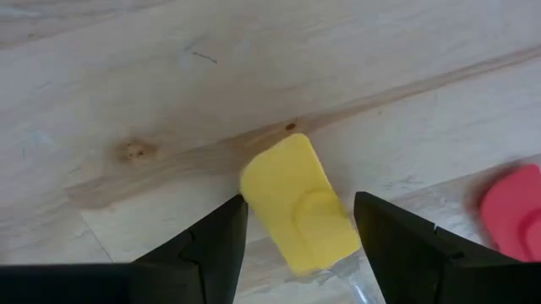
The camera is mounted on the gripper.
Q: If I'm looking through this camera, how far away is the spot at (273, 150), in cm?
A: 9.6 centimetres
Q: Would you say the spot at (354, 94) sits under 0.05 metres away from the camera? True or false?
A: false
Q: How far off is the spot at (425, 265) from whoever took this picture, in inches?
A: 2.5 inches
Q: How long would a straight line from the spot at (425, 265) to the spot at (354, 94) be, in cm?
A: 5.9 centimetres
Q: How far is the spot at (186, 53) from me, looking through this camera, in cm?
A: 8.7 centimetres
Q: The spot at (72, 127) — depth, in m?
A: 0.093 metres
